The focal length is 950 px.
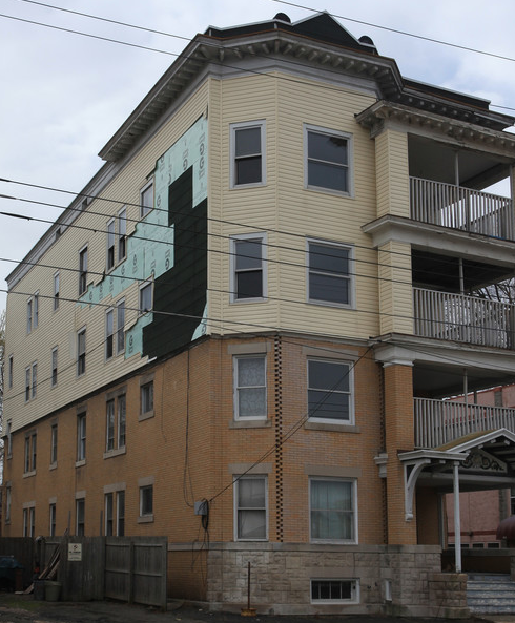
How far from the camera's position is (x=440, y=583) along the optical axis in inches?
914

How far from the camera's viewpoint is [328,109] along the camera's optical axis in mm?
26282

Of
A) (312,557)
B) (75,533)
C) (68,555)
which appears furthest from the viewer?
(75,533)

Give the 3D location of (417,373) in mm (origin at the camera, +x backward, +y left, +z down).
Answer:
(-28229, -4774, 1846)

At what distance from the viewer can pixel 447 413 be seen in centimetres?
2587

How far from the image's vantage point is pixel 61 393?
38416mm

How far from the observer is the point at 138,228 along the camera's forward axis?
31308 millimetres

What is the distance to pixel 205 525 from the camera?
24092 mm

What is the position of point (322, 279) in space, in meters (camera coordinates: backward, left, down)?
(-25.44, -1.73, -0.85)

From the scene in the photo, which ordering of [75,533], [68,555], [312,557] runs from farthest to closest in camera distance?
[75,533] → [68,555] → [312,557]

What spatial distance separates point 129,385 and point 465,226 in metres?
11.7

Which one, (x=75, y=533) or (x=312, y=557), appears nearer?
(x=312, y=557)

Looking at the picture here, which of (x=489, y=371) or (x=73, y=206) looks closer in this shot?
(x=489, y=371)

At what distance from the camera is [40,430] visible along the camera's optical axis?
4106 cm

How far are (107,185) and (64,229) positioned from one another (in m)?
6.24

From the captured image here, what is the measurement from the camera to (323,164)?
85.5 ft

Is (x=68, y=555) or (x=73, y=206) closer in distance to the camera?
(x=68, y=555)

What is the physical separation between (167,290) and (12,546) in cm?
1251

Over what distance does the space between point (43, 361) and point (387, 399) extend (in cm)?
2087

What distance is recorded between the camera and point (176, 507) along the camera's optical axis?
2591 centimetres

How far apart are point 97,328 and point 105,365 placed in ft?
5.92

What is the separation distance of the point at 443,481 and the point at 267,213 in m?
8.68

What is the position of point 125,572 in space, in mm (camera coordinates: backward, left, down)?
(-25487, 3512, 6944)
